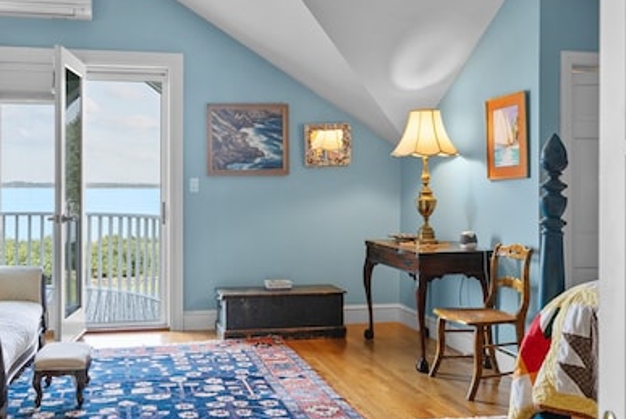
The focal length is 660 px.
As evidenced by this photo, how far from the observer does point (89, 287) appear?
18.9 ft

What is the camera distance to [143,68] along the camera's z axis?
5016 mm

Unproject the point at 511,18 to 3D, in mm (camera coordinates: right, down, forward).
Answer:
(1173, -1137, 4035)

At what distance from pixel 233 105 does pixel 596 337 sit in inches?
142

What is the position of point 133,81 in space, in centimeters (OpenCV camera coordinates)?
(-144, -103, 516)

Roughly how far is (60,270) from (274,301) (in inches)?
61.7

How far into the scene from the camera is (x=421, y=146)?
14.8 feet

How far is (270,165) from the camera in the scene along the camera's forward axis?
528 cm

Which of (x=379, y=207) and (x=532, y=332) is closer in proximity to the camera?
(x=532, y=332)

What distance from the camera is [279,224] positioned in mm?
5338

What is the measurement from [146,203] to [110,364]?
6.74ft

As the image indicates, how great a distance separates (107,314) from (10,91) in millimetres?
2101

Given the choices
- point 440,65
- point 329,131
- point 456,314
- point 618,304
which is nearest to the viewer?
point 618,304

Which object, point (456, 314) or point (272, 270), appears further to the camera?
point (272, 270)

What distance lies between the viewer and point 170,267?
5104mm

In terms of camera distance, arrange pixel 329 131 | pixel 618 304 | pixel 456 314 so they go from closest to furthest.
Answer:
pixel 618 304, pixel 456 314, pixel 329 131

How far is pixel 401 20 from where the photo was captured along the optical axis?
4.19m

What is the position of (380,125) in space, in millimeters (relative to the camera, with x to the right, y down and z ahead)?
(527, -665, 5259)

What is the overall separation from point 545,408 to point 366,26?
276 cm

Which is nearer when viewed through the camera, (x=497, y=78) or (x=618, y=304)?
(x=618, y=304)

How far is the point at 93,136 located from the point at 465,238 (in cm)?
341

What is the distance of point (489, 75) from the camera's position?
4.27 meters

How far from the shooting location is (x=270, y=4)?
4.25 meters
